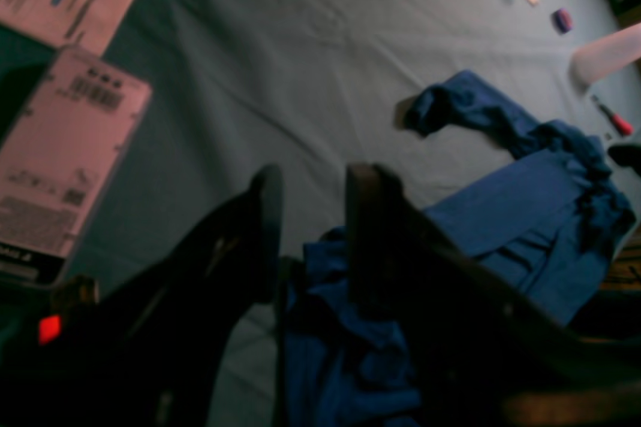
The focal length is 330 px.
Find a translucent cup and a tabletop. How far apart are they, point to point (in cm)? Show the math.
Translucent cup: at (612, 51), depth ≈ 61.9 cm
Tabletop: at (293, 85), depth ≈ 28.0 cm
Difference in the image plane ≈ 62.0 cm
Depth difference = 61.9 − 28.0 = 33.9 cm
Distance = √(difference in the image plane² + depth difference²) = √(62.0² + 33.9²) = 70.7 cm
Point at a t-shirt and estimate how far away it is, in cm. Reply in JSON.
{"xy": [532, 217], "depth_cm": 42.8}
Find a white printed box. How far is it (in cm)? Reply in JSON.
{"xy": [53, 169], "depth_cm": 16.3}
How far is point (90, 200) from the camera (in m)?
0.17
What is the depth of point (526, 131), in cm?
47.6
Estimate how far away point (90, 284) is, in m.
0.17
